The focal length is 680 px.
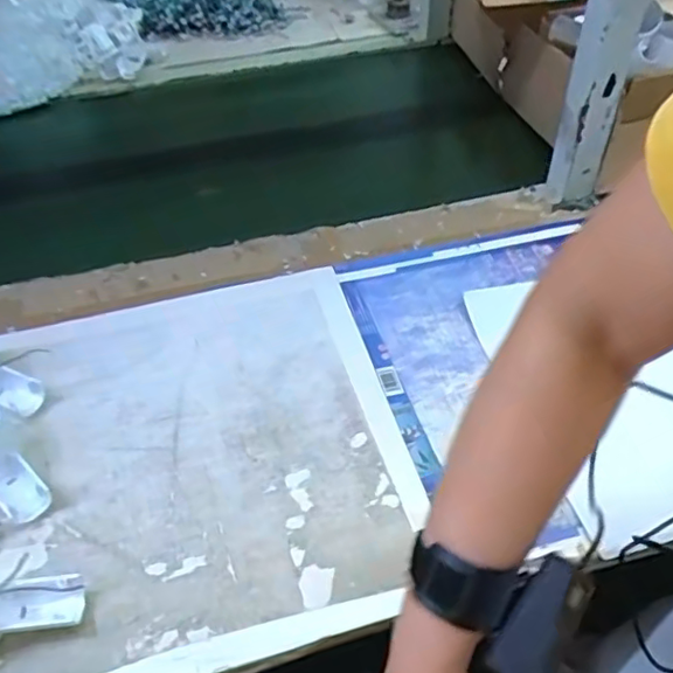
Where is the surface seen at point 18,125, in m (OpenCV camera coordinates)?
(-0.450, -0.299, 0.970)

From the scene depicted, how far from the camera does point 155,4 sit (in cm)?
111.2

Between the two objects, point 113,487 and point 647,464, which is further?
point 113,487

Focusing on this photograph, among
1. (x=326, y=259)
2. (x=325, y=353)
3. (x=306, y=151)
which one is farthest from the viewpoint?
(x=306, y=151)

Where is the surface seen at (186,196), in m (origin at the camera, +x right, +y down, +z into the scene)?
(-0.191, -0.177, 0.867)

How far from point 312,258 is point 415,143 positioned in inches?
11.38

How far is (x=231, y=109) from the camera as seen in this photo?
954 mm

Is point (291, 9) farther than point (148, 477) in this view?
Yes

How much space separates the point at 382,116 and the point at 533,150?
22.8 centimetres

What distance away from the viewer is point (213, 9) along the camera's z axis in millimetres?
1137

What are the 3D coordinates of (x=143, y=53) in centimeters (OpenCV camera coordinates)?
(-29.8, -43.7, 105.6)

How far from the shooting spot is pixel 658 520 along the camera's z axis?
19.65 inches

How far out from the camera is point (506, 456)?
1.165ft

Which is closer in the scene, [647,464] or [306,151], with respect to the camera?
[647,464]

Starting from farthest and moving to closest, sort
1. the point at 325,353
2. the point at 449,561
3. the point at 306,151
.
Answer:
the point at 306,151, the point at 325,353, the point at 449,561

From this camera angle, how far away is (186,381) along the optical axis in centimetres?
63.9

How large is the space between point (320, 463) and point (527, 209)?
0.413m

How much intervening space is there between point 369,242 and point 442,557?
1.488 feet

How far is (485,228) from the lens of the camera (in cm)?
77.8

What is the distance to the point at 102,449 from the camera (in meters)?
0.599

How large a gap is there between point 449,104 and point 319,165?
0.217 metres

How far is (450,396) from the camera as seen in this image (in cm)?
62.6

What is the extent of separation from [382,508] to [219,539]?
134 mm
